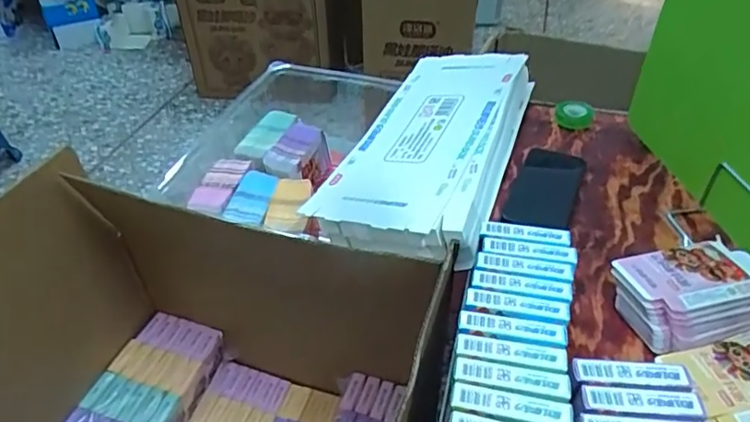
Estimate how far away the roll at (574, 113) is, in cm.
85.1
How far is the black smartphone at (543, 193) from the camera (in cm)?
72.7
